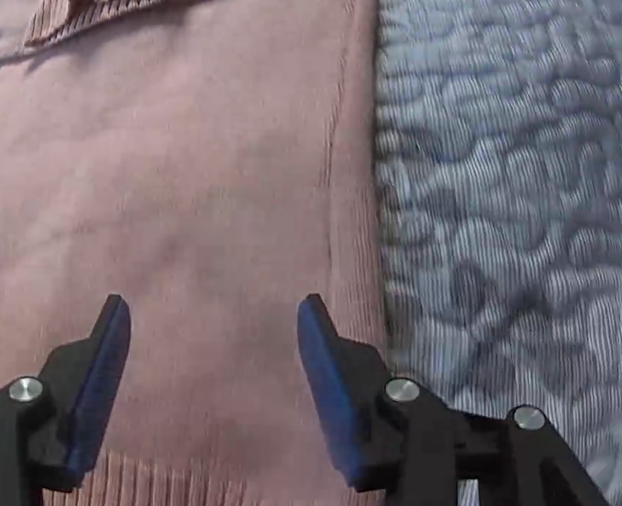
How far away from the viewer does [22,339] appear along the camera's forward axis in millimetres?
225

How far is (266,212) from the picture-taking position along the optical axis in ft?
0.674

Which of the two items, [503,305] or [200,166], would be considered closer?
[503,305]

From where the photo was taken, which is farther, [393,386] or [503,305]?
[503,305]

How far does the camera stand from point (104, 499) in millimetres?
194

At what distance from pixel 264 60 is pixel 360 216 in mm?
109

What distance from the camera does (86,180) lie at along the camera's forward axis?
0.246m

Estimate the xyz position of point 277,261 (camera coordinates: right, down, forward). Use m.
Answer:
(-0.015, 0.004, 0.199)

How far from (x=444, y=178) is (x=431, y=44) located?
0.236 ft

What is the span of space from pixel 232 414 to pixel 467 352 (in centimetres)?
10.5

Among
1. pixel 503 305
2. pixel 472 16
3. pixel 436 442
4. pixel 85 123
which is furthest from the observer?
pixel 85 123

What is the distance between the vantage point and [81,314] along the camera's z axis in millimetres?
220

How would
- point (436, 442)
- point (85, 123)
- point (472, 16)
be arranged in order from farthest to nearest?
point (85, 123)
point (472, 16)
point (436, 442)

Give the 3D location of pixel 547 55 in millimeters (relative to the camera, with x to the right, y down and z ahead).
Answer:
(123, -90, 183)

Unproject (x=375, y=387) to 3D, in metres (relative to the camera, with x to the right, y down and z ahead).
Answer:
(0.014, 0.028, 0.090)

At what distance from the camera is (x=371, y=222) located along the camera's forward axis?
0.629 feet

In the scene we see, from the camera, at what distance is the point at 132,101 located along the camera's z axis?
25.7 centimetres

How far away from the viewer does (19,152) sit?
27.3 centimetres

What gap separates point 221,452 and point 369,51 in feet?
0.677

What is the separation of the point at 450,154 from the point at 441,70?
0.044 meters

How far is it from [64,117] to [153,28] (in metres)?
0.093

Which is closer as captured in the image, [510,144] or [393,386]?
[393,386]

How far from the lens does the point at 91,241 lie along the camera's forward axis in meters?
0.231
